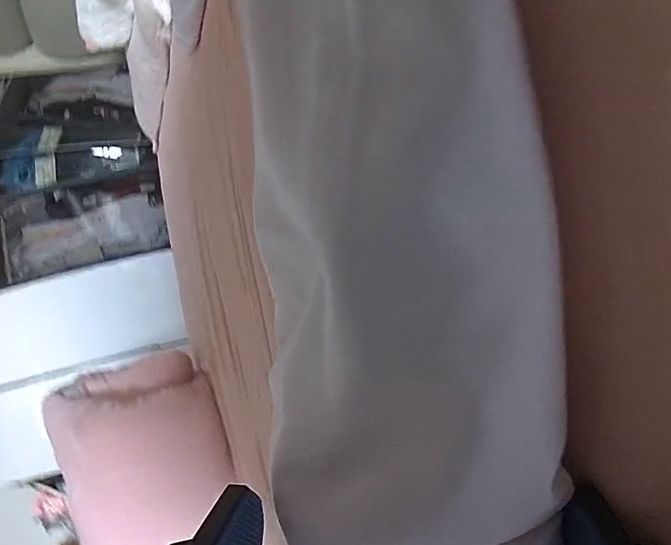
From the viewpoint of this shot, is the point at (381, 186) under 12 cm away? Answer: Yes.
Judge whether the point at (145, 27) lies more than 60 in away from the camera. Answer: No.
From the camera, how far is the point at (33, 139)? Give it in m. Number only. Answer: 1.855
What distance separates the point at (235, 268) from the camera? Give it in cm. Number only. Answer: 42.9
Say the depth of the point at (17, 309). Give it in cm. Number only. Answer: 177.7
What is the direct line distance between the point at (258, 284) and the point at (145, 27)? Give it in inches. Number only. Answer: 28.9
